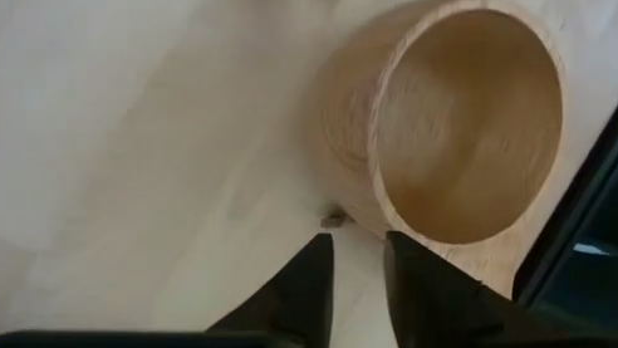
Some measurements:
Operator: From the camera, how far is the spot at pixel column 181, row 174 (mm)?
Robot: Approximately 181 millimetres
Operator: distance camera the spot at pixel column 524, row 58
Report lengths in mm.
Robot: Approximately 168 millimetres
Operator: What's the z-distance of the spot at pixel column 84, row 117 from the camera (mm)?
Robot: Approximately 163 millimetres
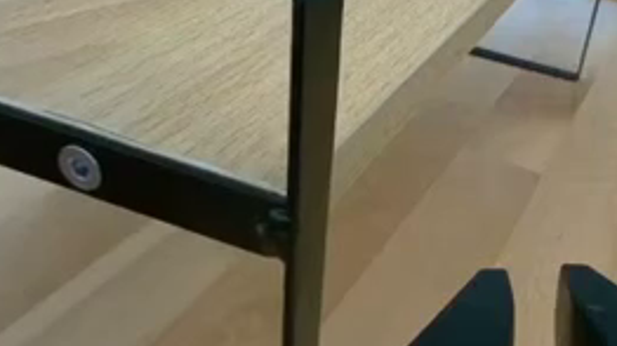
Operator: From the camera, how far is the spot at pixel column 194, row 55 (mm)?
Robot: Approximately 155 millimetres
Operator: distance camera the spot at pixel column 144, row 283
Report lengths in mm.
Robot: Approximately 328 millimetres
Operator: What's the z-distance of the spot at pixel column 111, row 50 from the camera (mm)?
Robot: Approximately 153 millimetres
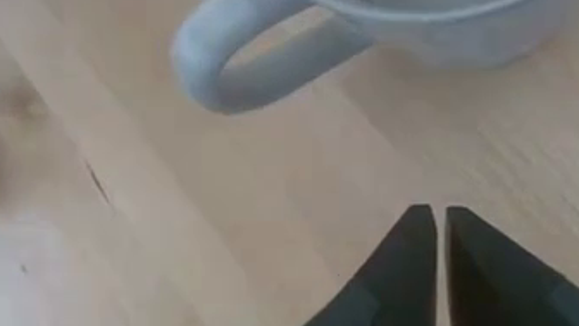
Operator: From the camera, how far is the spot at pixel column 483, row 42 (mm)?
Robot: Approximately 141 millimetres
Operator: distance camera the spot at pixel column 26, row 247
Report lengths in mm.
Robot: Approximately 455 millimetres
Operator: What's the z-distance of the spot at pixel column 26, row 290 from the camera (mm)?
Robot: Approximately 453 millimetres
